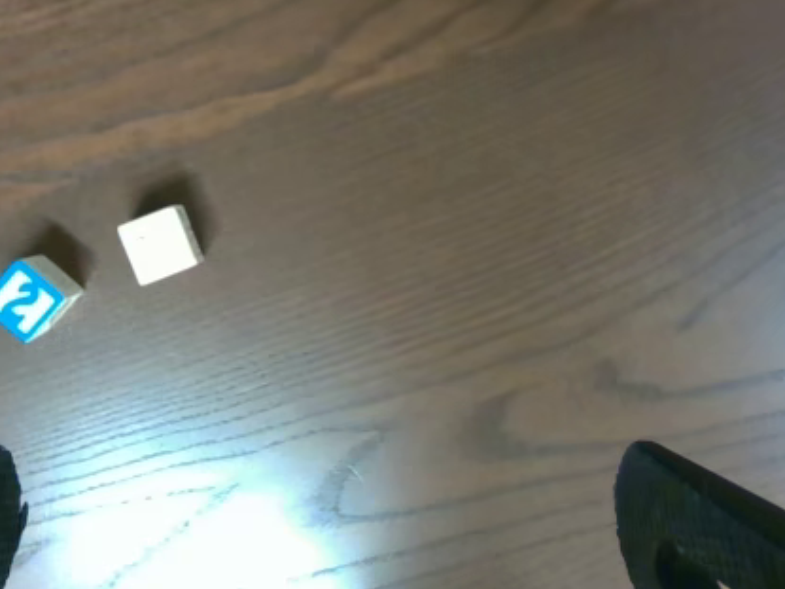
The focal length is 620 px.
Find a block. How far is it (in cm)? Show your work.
Location: (159, 243)
Opposite edges: (129, 256), (191, 232)
Size in pixels = √((191 − 129)² + (256 − 232)²) = 66 px
True size ≈ 3.1 cm
Distance = focal length × true size ÷ size in pixels = 620 × 3.1 ÷ 66 = 29.1 cm
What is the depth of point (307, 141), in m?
0.323
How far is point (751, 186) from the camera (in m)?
0.339
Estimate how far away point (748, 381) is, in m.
0.349
